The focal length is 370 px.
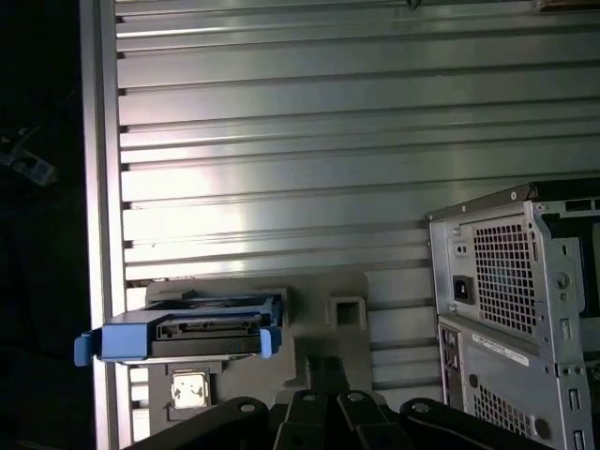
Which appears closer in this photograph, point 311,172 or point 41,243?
point 311,172

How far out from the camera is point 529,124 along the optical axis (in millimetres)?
386

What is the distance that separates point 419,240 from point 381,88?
0.162 meters

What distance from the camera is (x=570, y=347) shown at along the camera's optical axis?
20.2 centimetres

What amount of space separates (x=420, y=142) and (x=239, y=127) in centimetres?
18.7

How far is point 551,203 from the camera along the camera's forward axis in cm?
21.1

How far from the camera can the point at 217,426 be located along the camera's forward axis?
3.77 inches

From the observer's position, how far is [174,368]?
13.64 inches

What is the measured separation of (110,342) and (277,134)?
250 mm

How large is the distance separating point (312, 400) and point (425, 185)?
31.1 cm

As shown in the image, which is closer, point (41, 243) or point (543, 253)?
point (543, 253)

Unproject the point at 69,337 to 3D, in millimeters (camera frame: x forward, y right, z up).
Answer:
(1156, -725, -340)

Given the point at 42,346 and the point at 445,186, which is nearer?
the point at 445,186

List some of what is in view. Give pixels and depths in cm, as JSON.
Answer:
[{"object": "disk", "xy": [183, 337], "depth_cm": 21.5}, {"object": "grey plate", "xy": [352, 281], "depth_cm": 36.9}]

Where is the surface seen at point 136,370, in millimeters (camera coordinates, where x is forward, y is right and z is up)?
(363, -161, -139)

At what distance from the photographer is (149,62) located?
38.3 centimetres

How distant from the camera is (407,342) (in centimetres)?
36.9

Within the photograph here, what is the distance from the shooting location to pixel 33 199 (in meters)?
1.177
